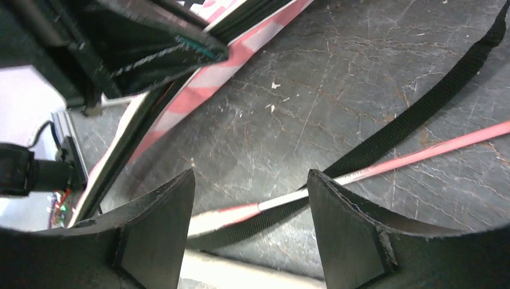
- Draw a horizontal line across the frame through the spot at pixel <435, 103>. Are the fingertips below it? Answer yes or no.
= yes
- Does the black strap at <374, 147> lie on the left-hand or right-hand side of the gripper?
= right
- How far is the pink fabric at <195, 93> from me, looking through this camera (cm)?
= 30.2
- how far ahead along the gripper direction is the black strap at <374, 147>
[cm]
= 5.1
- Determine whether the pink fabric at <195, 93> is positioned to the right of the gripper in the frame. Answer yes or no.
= no
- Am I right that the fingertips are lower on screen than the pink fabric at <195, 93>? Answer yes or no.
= yes
